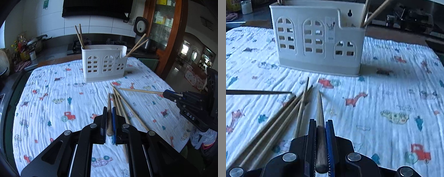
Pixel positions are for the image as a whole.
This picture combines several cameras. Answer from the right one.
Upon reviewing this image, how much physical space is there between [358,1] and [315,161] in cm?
116.6

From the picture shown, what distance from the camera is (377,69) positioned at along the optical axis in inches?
15.41

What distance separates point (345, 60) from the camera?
342 mm

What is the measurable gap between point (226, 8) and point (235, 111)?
0.930m

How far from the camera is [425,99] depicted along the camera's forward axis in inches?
12.50

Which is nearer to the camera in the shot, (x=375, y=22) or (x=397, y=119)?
(x=397, y=119)

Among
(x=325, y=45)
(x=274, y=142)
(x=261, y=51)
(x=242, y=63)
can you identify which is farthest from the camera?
(x=261, y=51)

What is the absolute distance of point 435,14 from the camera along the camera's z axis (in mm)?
977

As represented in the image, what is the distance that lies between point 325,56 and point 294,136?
0.584 ft

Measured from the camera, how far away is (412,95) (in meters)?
0.325

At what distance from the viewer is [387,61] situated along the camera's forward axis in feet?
1.399

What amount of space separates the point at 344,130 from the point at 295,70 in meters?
0.192

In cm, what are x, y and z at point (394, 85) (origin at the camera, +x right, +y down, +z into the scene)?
(12.7, -0.6, 34.9)

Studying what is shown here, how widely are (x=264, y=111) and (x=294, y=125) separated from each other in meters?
0.064

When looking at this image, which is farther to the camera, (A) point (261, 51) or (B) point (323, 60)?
(A) point (261, 51)

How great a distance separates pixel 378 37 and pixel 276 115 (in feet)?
1.456

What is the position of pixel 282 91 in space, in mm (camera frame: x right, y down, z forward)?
(-96, 6, 306)

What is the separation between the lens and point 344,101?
0.980 feet

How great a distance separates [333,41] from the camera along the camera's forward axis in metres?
0.318

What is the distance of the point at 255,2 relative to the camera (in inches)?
37.26

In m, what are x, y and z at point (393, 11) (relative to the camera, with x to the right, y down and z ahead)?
(0.375, -0.471, 0.940)

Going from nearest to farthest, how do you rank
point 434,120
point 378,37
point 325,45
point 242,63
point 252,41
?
1. point 434,120
2. point 325,45
3. point 242,63
4. point 252,41
5. point 378,37

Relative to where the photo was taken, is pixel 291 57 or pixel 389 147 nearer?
pixel 389 147
